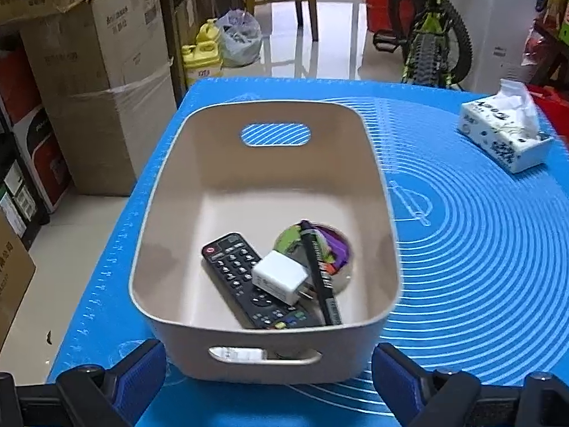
> Someone directly in front of the camera, looking back at it, wants to face the beige plastic bin at x=179, y=192. Should they turn left or right?
Right
> If fog creeps into the image from the top edge, which of the black remote at x=239, y=279 or the tissue pack at x=504, y=134 is swallowed first?
The tissue pack
> If the tissue pack at x=504, y=134 is towed to the left on screen, is it being pulled toward the white charger plug at x=281, y=277?
Yes
> To move the view from the white charger plug at x=281, y=277 over to the tissue pack at x=504, y=134, should the camera pan right or left?
Right
> If claim one is that the white charger plug at x=281, y=277 is narrower than the tissue pack at x=504, y=134 and claim two is that the white charger plug at x=281, y=277 is wider than the tissue pack at x=504, y=134, which is accurate, claim two or claim one?
Claim one
> Scanning sideways across the image, starting from which edge, right or left, would the beige plastic bin at x=179, y=192 turn up later?
Right
